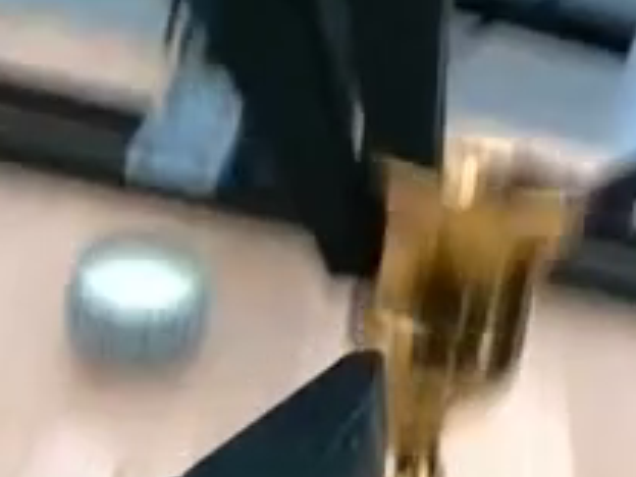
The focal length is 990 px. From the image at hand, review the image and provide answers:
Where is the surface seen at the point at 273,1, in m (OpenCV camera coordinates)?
(-0.005, -0.027, 0.114)

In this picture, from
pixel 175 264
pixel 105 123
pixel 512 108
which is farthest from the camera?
pixel 512 108

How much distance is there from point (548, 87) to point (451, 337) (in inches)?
31.42

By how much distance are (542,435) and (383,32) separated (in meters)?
0.40

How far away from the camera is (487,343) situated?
12.4 cm

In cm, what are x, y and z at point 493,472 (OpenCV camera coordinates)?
(8.3, 10.9, 45.7)

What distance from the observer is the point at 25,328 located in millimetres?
485

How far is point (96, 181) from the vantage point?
580 millimetres

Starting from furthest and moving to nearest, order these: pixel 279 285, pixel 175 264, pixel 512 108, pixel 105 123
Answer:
pixel 512 108
pixel 105 123
pixel 279 285
pixel 175 264

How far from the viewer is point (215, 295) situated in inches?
20.65

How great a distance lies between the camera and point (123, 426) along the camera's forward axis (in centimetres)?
44.7

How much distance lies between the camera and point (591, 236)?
0.61 metres

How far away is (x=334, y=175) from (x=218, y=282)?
417mm

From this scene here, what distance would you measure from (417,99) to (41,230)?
451 mm

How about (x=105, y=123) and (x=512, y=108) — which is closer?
(x=105, y=123)

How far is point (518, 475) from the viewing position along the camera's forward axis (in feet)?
1.51

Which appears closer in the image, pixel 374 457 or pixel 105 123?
pixel 374 457

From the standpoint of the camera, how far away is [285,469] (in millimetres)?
79

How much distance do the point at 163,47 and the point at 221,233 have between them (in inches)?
8.17

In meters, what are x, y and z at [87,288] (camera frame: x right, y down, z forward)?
(-0.101, 0.022, 0.464)

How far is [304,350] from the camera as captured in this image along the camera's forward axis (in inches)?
19.83

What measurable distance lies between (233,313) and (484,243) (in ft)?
1.33

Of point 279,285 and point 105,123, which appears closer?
point 279,285
